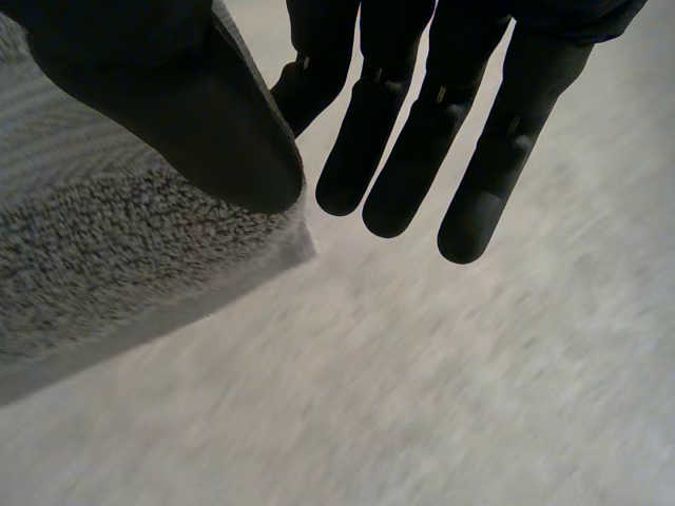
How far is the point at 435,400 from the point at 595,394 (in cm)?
18.8

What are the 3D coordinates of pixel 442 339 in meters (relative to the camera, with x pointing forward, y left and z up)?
(0.436, -0.114, -0.095)

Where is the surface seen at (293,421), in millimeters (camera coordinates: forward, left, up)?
(403, 39, -167)

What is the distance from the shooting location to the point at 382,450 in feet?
1.362

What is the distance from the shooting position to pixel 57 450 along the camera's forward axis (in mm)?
365

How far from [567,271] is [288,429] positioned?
0.349 metres

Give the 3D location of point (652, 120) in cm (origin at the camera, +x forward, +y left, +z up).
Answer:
(49.9, -38.7, 15.7)

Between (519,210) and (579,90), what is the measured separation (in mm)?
172

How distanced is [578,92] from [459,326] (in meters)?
0.317

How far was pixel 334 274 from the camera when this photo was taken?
0.424 metres

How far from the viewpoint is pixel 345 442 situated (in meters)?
0.410

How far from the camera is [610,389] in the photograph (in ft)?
1.510

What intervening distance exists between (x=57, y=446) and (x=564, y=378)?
0.508m

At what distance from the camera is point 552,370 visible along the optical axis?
17.80 inches

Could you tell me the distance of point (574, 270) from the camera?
18.39 inches

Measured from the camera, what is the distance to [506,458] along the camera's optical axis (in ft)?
1.428

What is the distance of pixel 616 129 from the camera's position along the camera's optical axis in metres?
0.493

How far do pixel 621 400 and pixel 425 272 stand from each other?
26.9 cm
